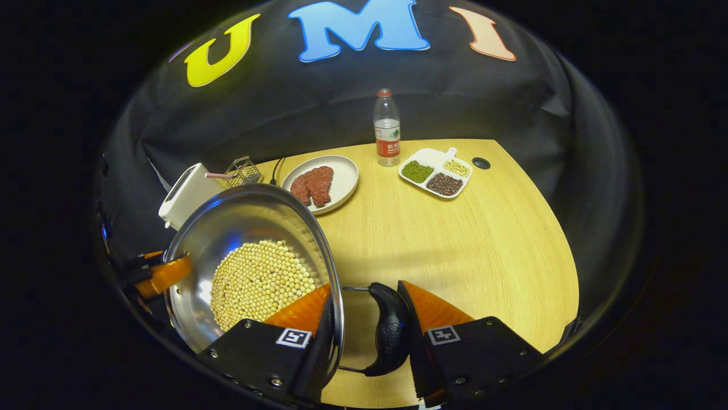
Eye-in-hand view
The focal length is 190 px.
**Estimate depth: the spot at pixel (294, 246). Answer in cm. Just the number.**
18.0

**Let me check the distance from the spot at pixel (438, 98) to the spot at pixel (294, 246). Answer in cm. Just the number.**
53.9

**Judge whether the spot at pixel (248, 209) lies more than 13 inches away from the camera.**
Nope.

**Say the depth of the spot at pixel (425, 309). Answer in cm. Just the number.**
8.7

